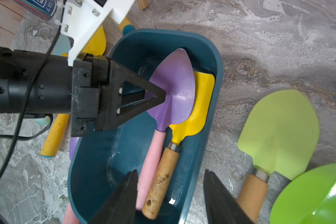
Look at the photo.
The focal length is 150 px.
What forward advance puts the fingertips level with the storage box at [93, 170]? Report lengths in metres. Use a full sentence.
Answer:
To be level with the storage box at [93, 170], the gripper must still advance 0.088 metres.
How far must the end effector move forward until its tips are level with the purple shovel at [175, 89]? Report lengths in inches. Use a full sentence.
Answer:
Only counting the approach direction, the purple shovel at [175, 89] is forward of the fingertip plane by 5.2 inches.
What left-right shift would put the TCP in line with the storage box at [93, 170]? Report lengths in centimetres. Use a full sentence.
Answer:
For the fingers to line up with the storage box at [93, 170], the hand should shift 11.9 centimetres left.
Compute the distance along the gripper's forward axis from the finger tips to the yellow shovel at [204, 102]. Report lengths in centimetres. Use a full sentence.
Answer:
The remaining forward travel before the fingers are even with the yellow shovel at [204, 102] is 11.4 centimetres.
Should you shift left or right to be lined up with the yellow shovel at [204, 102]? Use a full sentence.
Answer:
To center on the yellow shovel at [204, 102], the arm must translate right.
